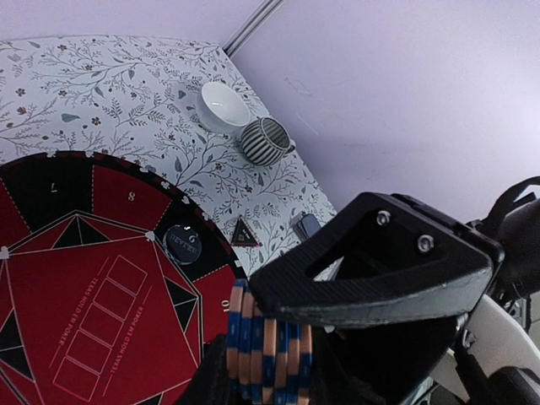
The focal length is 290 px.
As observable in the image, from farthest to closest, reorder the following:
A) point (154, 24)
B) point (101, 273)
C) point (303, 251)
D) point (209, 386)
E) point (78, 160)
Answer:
1. point (154, 24)
2. point (78, 160)
3. point (101, 273)
4. point (303, 251)
5. point (209, 386)

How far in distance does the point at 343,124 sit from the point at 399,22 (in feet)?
1.050

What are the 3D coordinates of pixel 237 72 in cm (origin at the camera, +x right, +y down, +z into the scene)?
(-8.8, -37.0, 78.1)

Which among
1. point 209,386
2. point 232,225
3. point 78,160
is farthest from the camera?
point 232,225

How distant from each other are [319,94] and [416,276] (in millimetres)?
761

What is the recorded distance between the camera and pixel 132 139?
43.1 centimetres

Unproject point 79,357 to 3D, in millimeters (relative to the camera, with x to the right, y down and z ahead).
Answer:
(-209, 176, 239)

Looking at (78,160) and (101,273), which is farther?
(78,160)

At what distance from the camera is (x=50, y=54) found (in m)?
0.368

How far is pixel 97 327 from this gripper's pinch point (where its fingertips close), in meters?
0.282

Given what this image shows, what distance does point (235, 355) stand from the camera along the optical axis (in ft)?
0.226

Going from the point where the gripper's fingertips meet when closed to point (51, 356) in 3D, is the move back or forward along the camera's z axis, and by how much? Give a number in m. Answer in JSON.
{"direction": "forward", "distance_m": 0.123}

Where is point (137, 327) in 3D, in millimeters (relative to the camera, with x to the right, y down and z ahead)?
(-160, 158, 304)

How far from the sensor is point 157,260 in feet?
1.209

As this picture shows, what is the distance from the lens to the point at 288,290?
2.64 inches

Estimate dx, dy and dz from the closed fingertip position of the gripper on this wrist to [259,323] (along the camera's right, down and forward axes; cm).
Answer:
(-0.3, -1.8, -2.0)

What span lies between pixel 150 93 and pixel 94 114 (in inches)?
5.47

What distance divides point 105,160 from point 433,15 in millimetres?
768

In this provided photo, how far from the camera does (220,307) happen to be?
401mm

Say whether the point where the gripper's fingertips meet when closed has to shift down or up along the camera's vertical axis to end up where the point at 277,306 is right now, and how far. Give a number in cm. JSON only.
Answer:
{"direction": "up", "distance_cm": 2.7}

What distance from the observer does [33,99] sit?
322mm

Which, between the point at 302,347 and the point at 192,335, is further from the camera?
the point at 192,335

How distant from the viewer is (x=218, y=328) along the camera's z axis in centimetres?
38.0

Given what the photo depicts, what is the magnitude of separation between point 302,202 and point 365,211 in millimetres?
579

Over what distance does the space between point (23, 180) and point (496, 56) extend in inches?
36.96

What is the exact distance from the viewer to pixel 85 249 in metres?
0.304

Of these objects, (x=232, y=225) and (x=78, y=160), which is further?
(x=232, y=225)
